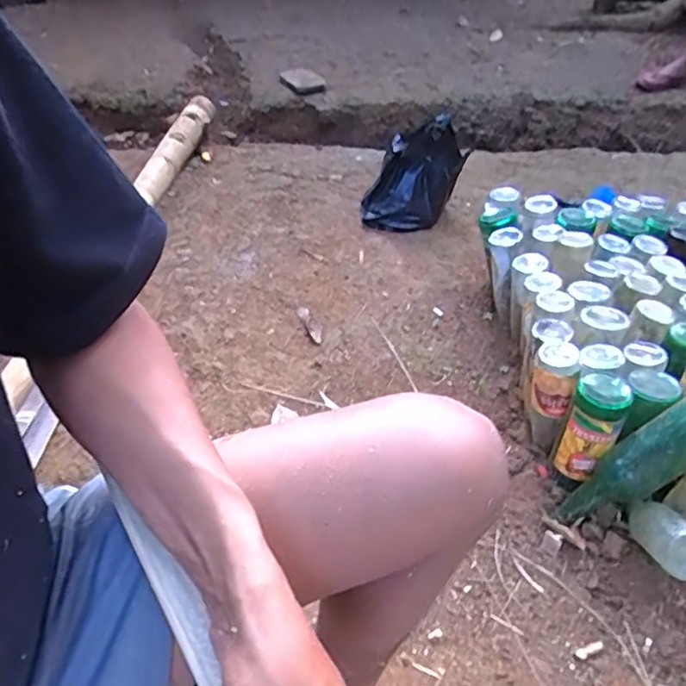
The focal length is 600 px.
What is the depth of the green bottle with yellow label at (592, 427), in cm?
80.6
